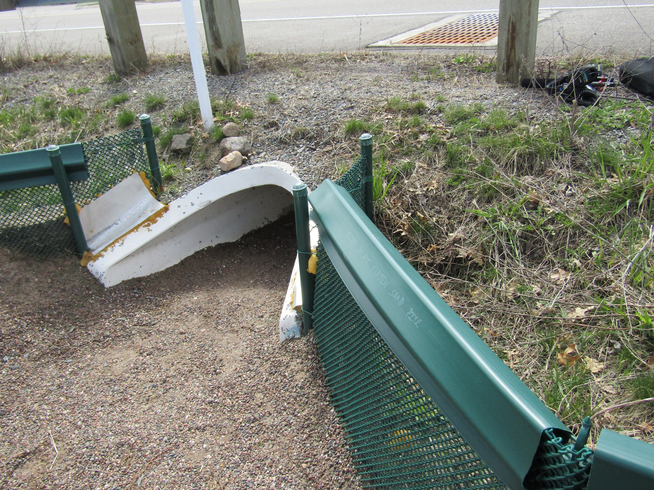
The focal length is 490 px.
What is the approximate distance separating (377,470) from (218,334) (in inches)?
66.6

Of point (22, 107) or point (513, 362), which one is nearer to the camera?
point (513, 362)

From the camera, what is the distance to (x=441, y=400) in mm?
1437

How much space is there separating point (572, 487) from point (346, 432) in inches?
56.3

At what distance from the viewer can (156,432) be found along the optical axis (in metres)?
2.60

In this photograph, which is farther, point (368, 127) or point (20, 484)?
point (368, 127)

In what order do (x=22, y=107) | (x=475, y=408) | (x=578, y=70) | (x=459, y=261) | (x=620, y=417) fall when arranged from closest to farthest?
(x=475, y=408), (x=620, y=417), (x=459, y=261), (x=578, y=70), (x=22, y=107)

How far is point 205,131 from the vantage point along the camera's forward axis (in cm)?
490

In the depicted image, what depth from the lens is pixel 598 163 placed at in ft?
11.2

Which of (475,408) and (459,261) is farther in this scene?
(459,261)

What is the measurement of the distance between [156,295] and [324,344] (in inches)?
76.9

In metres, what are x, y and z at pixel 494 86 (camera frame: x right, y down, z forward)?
(1.60, -1.52, 4.64)

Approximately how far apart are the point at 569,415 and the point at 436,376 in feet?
4.29

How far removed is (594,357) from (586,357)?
1.9 inches

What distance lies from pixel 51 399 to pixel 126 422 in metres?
0.59

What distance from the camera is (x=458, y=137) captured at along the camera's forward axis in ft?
13.0

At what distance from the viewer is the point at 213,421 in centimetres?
261

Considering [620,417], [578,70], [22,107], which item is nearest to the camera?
[620,417]

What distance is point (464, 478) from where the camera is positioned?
149cm

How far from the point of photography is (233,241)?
475 centimetres

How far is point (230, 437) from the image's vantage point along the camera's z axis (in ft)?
8.16

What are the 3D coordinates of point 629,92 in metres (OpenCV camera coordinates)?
(2.52, -1.27, 4.05)

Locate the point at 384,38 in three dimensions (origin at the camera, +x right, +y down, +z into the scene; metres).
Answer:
(0.89, -3.19, 7.50)
